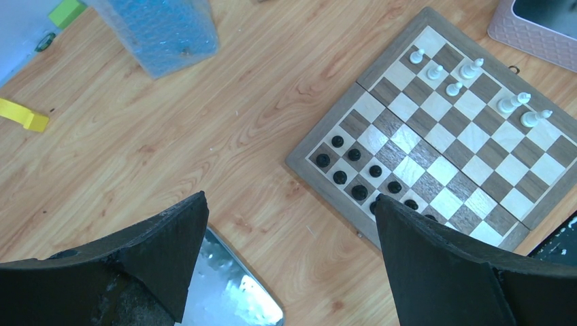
- the brown-and-cream wooden chessboard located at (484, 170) sideways distance from gripper (centimetres; positive means right): 24.2
- forward distance from fingertips along the approach axis to the small cream chess pawn located at (531, 117) (centimetres): 19.6
- the brown-and-cream wooden chessboard offset from the jaw tips along pointing direction (centimetres): 14.9
